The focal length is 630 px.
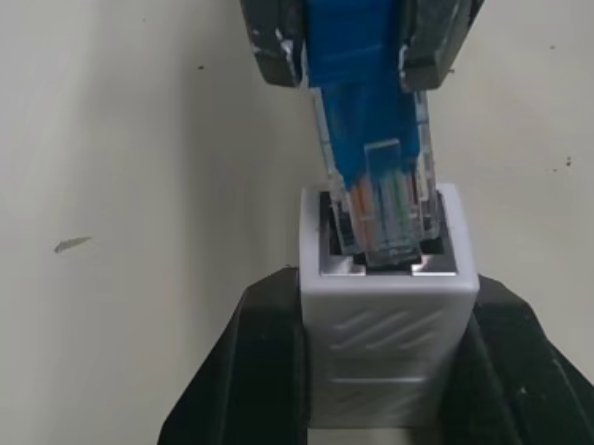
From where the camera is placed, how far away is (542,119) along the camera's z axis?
5.76 inches

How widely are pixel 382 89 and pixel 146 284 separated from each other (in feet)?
0.206

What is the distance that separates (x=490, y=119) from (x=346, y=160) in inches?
3.42

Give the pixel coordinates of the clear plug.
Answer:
[382, 197]

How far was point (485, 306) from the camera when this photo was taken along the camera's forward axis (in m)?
0.077

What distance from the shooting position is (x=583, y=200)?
127mm

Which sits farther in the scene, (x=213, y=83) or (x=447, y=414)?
(x=213, y=83)

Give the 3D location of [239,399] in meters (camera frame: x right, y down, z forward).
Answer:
(-0.006, 0.018, 0.065)

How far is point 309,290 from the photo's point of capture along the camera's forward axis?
0.073 metres

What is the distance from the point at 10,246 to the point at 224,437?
0.253 feet

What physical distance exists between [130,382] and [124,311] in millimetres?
14

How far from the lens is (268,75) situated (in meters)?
0.067

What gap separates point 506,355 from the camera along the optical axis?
2.70 inches

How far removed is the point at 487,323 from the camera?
74mm

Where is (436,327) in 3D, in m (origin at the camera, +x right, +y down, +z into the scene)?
(0.017, 0.013, 0.075)

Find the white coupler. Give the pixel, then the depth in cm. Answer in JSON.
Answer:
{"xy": [382, 315], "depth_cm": 7.4}

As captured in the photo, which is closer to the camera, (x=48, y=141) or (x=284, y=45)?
(x=284, y=45)

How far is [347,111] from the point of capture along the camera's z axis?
0.069 meters

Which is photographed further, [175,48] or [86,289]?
[175,48]
